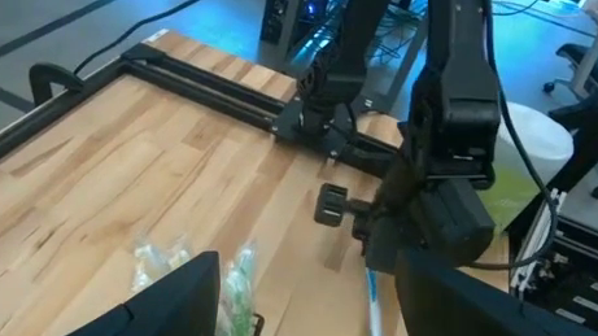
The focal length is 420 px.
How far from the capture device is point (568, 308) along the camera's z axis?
2.391 feet

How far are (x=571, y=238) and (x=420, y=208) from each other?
44.0 cm

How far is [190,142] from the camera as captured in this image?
68.0 cm

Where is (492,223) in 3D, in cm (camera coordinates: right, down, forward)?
(16.8, 4.9, 37.3)

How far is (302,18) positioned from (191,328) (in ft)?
8.572

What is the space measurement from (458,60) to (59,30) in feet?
8.724

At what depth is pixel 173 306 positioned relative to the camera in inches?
2.75

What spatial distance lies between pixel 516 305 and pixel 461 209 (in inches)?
12.73

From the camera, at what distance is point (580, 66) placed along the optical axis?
219.7 cm

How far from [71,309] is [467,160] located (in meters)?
0.439

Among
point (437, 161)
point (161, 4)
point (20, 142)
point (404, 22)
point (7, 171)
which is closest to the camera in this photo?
point (437, 161)

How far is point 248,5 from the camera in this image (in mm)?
3145

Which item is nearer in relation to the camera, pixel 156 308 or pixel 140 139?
pixel 156 308

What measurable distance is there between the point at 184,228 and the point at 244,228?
81mm

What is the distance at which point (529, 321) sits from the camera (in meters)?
0.069

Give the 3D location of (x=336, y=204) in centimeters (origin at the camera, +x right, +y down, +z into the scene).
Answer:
(4.5, 4.5, 51.9)

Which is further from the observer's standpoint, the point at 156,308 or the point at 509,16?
the point at 509,16

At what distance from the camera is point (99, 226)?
52.4 cm

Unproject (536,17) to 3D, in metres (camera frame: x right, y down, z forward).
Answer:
(2.335, -1.478, 4.349)

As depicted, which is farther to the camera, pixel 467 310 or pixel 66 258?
pixel 66 258

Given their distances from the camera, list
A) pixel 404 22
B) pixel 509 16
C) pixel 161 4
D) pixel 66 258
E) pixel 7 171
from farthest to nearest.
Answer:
pixel 509 16, pixel 404 22, pixel 161 4, pixel 7 171, pixel 66 258

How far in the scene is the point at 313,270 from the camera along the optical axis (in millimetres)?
552

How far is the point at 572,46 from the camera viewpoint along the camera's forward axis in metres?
2.310
